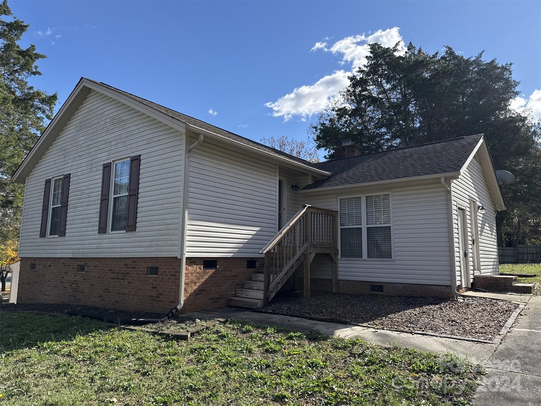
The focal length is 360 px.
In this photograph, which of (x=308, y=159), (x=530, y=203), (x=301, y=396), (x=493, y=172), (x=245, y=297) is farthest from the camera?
(x=308, y=159)

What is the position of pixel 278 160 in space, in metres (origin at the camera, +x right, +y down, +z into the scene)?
(0.21, -1.16, 9.92)

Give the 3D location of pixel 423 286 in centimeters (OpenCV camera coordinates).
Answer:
(383, 209, 907)

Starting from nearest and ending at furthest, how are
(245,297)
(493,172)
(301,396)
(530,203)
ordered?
(301,396) → (245,297) → (493,172) → (530,203)

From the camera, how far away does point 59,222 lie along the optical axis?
11.0 m

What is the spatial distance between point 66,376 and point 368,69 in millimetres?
30542

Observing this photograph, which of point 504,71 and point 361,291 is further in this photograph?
point 504,71

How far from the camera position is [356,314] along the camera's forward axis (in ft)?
23.6

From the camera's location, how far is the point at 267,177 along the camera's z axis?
10.1 metres

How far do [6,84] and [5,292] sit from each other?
14.2m

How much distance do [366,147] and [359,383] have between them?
26177mm

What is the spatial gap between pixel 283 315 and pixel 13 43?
89.7ft

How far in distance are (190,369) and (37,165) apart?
37.3ft

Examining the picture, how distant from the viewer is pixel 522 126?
24266mm

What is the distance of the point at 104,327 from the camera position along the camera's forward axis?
6719 mm

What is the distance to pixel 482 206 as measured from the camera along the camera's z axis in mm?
12633

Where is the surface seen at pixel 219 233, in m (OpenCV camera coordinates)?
(-1.19, 0.72, 8.43)

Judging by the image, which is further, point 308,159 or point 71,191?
point 308,159

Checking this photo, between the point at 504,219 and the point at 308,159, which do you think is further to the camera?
the point at 308,159

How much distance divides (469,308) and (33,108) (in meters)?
28.6

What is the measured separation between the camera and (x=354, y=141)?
93.1 feet

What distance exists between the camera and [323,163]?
14.4m

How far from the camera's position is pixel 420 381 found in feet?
12.3
